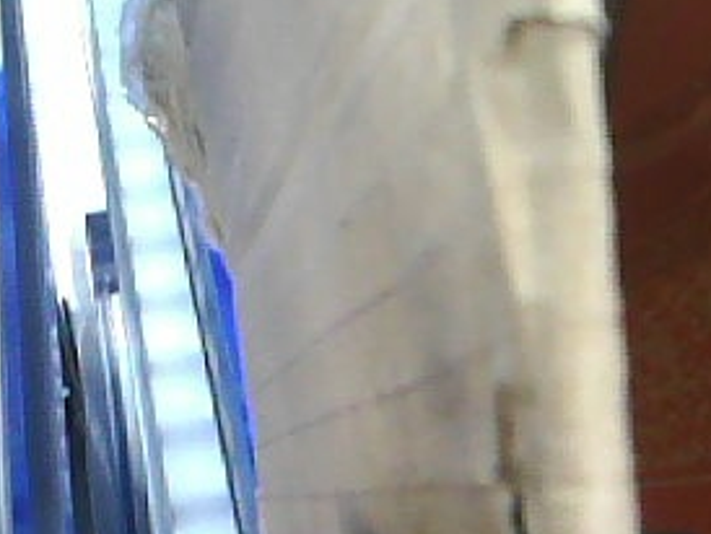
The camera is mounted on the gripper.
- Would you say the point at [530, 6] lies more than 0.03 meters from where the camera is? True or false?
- true
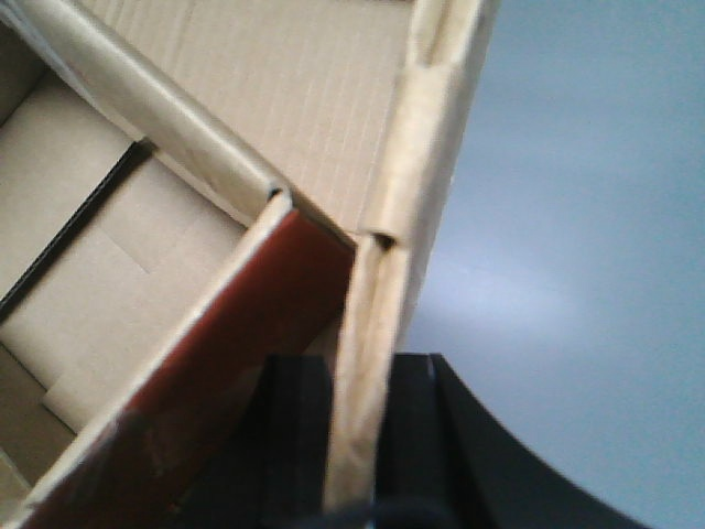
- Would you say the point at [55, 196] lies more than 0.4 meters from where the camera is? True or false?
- false
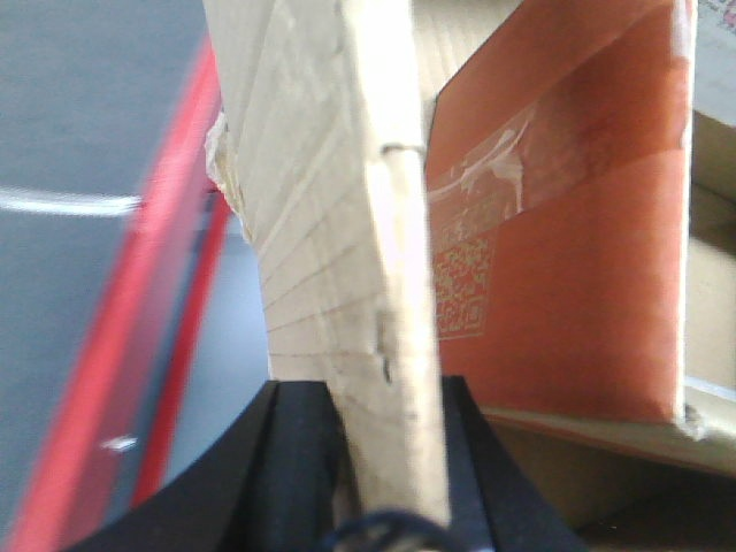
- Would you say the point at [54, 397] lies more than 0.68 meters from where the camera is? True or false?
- false
